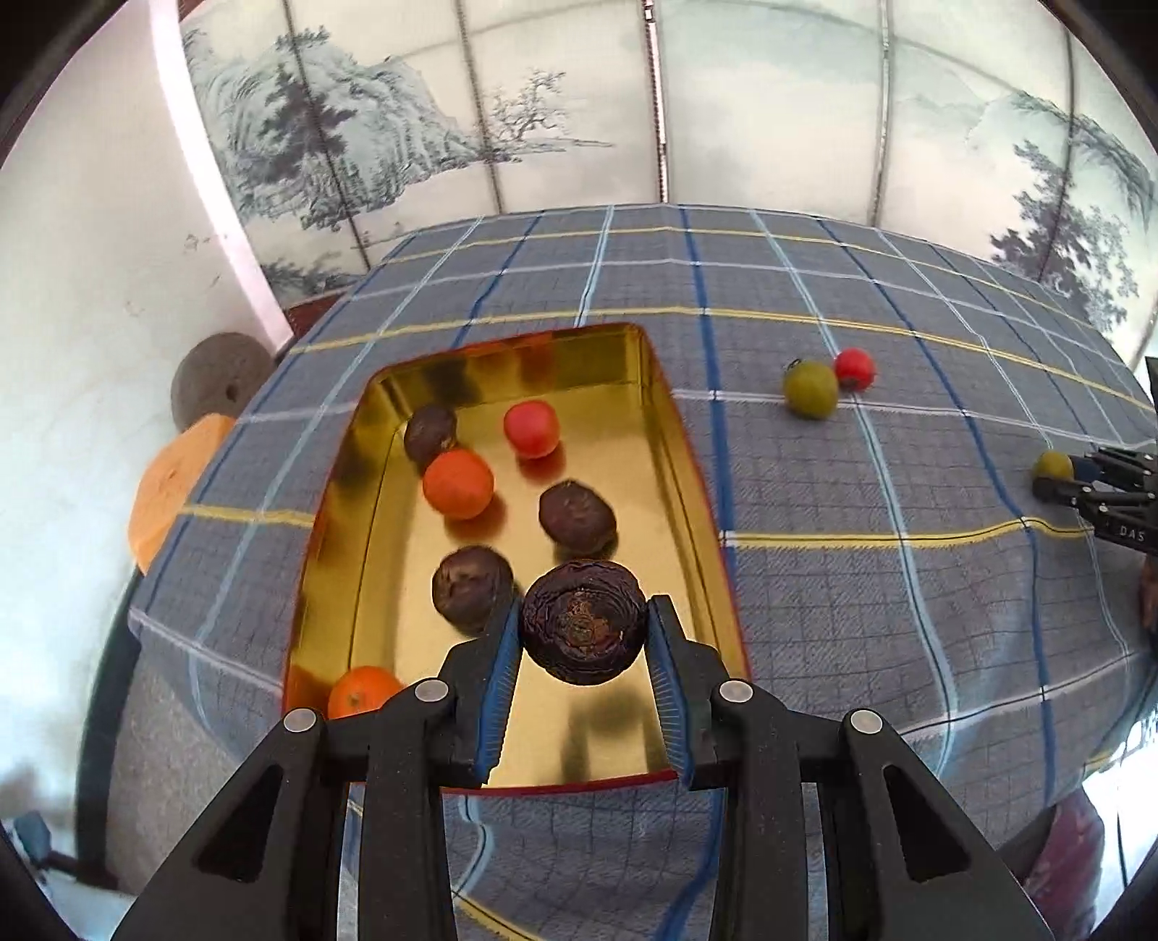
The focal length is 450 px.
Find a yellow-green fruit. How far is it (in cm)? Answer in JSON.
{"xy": [810, 384], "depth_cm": 23.7}
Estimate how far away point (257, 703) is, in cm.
17.9
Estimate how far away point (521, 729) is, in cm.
16.8
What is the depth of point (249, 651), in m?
0.197
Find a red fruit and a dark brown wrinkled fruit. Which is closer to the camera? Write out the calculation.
Red fruit: at (528, 423), depth: about 24.3 cm
Dark brown wrinkled fruit: at (585, 612), depth: about 10.7 cm
Comparison: 10.7 < 24.3
Closer to the camera: dark brown wrinkled fruit
